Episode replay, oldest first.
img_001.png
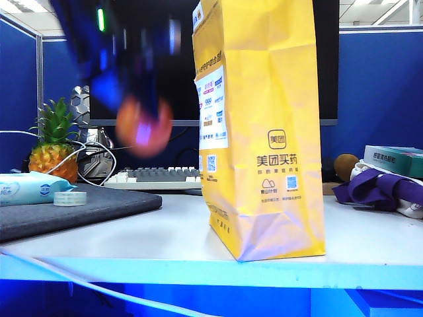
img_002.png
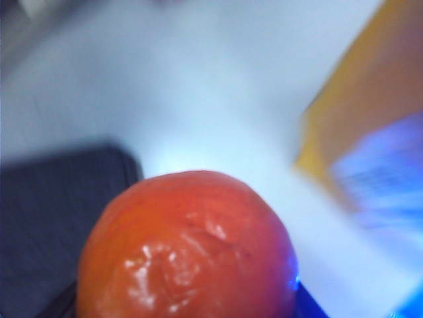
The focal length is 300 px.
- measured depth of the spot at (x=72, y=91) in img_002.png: 30.0 centimeters.
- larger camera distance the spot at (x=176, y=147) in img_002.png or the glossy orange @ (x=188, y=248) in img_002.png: The spot at (x=176, y=147) in img_002.png.
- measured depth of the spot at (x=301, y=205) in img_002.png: 26.3 centimeters.
